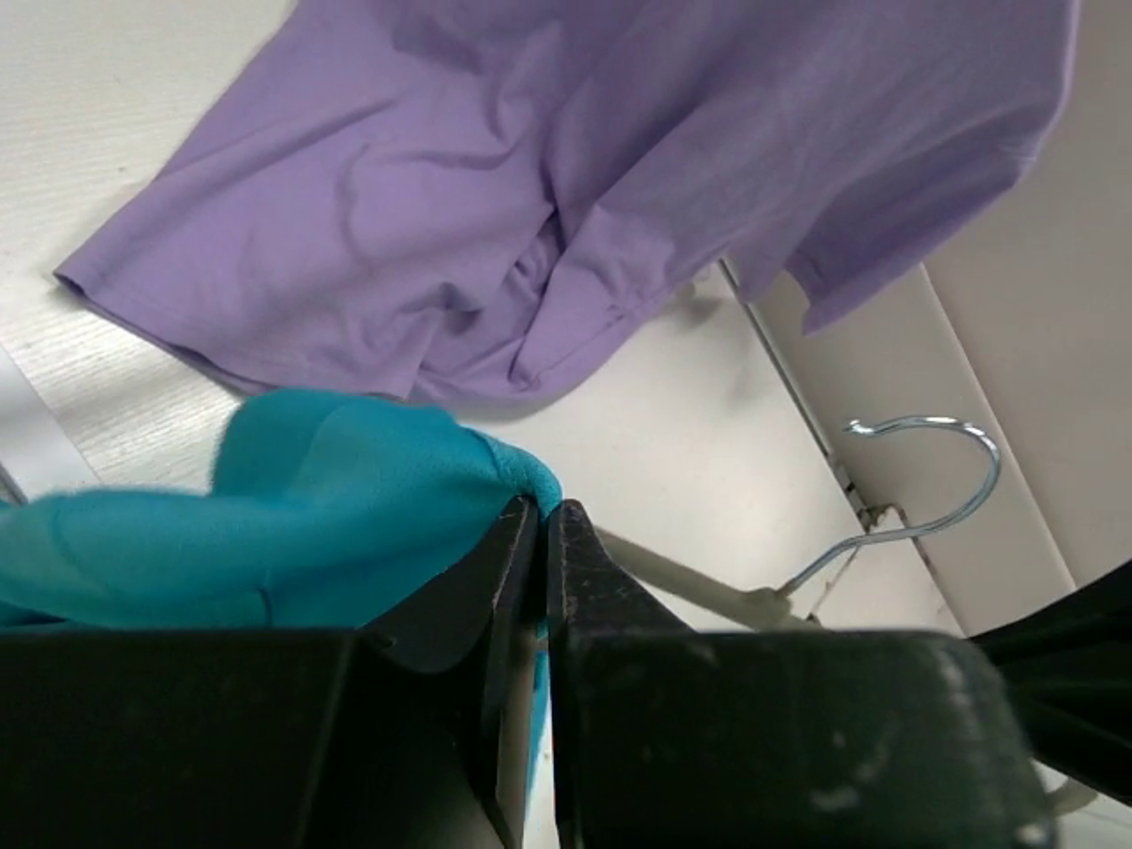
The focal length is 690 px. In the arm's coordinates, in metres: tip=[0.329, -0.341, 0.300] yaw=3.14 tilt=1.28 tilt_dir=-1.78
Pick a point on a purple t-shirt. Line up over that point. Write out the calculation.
Purple t-shirt: pixel (437, 202)
Where the gripper would land: (261, 609)
Gap right in the picture: about 0.076 m
Gap up in the picture: about 0.282 m
Picture right, in the arm's axes = (cos(yaw), sin(yaw)) = (cos(3.14), sin(3.14)) = (-1.000, 0.002)
Picture up, in the arm's axes = (-sin(yaw), cos(yaw)) = (-0.002, -1.000)
Move = gap right * picture right + gap up * picture up = 0.076 * (-1.000, 0.002) + 0.282 * (-0.002, -1.000) = (-0.077, -0.282) m
Target = tip + move = (0.329, -0.341) + (-0.077, -0.282) = (0.252, -0.623) m
Length of the move = sqrt((-0.077)^2 + (-0.282)^2) = 0.292 m
Lined up already (within 0.02 m)? 0.292 >= 0.02, so no
